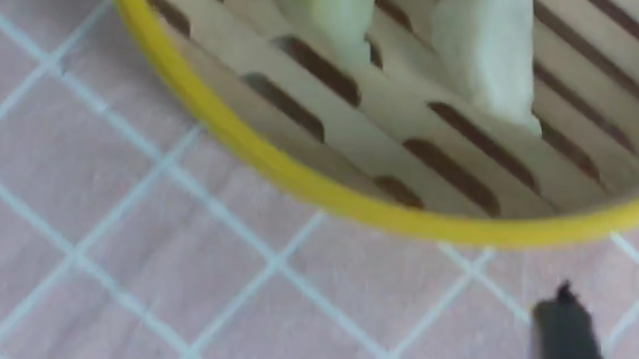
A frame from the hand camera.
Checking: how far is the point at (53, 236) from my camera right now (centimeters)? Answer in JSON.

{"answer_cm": 32.2}

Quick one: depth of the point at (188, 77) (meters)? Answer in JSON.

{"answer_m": 0.257}

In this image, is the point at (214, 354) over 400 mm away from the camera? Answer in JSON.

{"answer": false}

